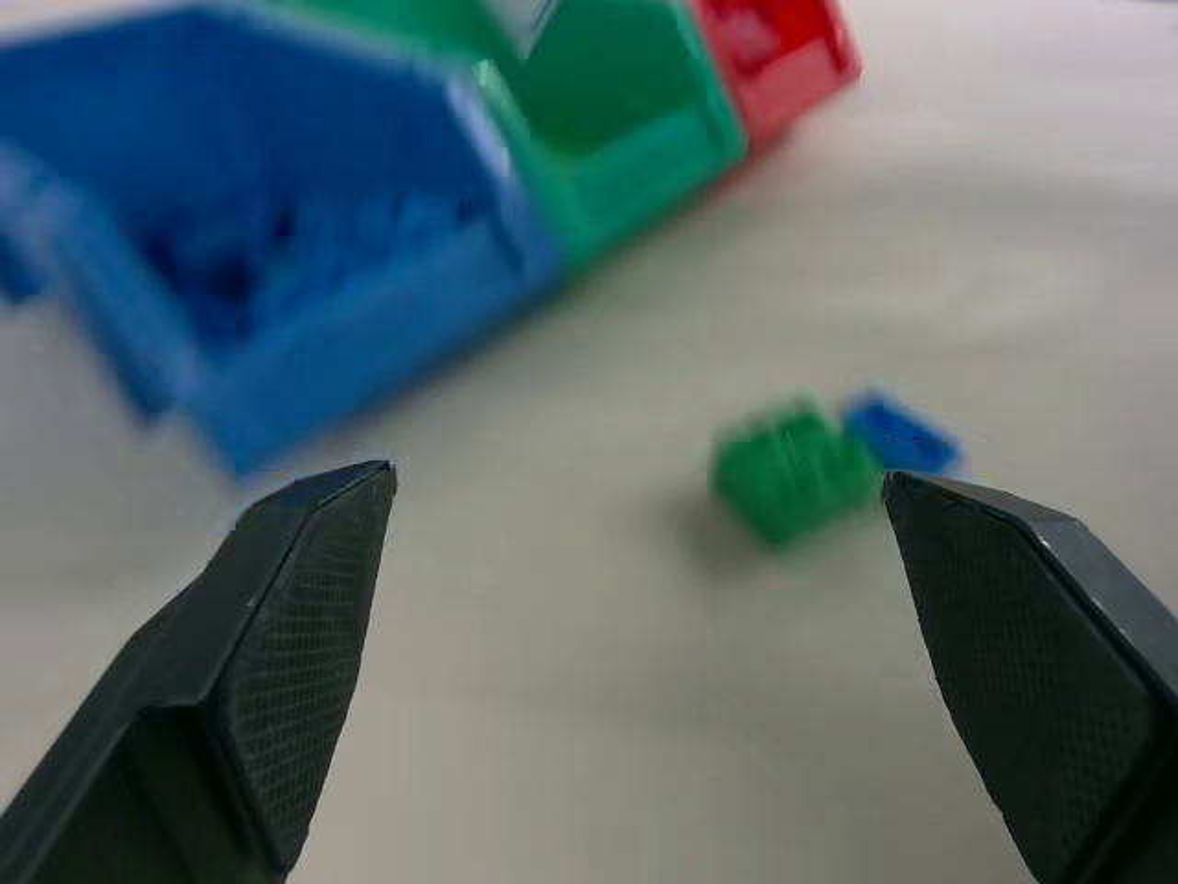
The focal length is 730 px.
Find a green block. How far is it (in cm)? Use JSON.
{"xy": [792, 474], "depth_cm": 18.4}
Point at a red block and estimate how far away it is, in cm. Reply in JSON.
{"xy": [786, 54], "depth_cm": 33.7}
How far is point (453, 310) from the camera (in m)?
0.208
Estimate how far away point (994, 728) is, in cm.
7.5
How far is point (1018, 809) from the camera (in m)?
0.070
